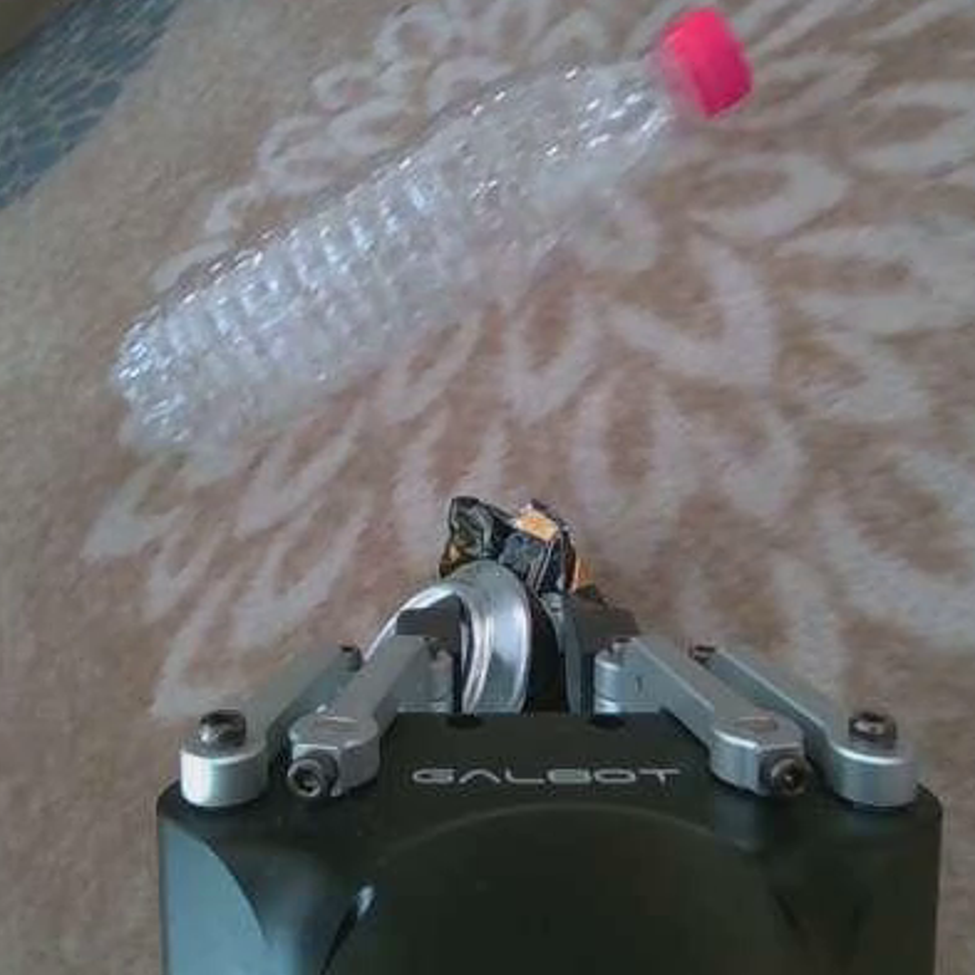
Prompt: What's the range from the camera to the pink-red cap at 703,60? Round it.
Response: ~30 cm.

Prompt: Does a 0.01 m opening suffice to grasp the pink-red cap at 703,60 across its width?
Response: No.

